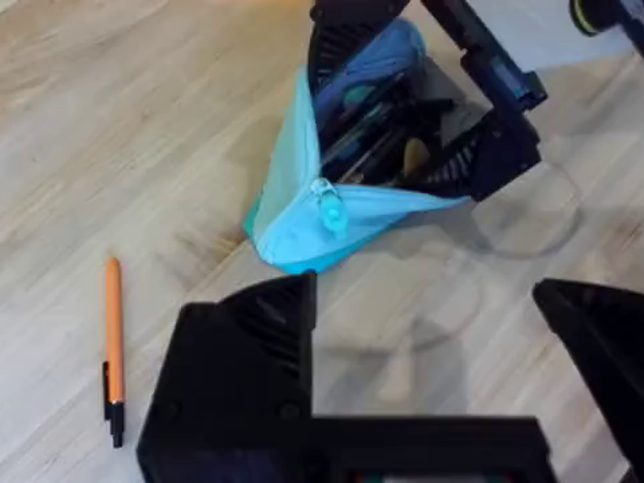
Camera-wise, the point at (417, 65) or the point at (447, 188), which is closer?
the point at (447, 188)

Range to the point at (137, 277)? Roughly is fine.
403 millimeters

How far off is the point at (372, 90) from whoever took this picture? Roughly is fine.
437 millimeters

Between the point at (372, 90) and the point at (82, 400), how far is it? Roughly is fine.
350 millimeters

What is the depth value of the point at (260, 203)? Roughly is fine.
392 millimeters

